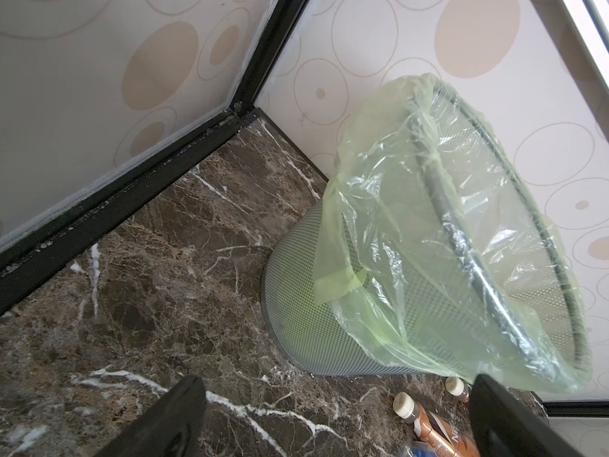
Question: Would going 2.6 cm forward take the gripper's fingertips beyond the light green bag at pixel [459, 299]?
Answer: Nope

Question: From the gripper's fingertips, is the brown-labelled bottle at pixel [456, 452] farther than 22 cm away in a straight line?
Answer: Yep

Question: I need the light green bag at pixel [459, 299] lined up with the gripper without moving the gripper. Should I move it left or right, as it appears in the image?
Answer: Left

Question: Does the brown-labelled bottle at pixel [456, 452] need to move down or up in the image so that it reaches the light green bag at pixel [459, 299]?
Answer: Up

